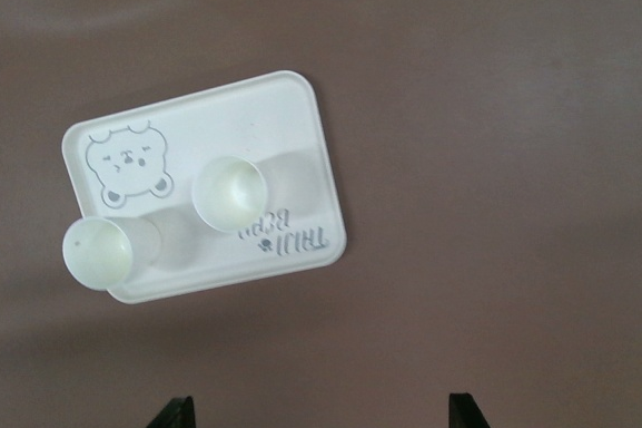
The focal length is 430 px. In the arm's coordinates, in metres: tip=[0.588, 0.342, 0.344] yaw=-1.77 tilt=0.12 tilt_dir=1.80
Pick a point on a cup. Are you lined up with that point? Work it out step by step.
Cup: at (105, 250)
Going straight down, the gripper lands at: (372, 246)
Error right in the image ≈ -0.280 m
Error up in the image ≈ 0.008 m
Image right, in the arm's axes = (cos(yaw), sin(yaw)) = (cos(-1.77), sin(-1.77)) = (-0.198, -0.980)
Image up, in the arm's axes = (-sin(yaw), cos(yaw)) = (0.980, -0.198)
Move = error right × image right + error up × image up = -0.280 × (-0.198, -0.980) + 0.008 × (0.980, -0.198) = (0.063, 0.273) m
New position = tip + move = (0.588, 0.342) + (0.063, 0.273) = (0.651, 0.615) m
Length of the move = √(0.063² + 0.273²) = 0.280 m
Lined up (within 0.02 m)? 0.280 ≥ 0.02, so no
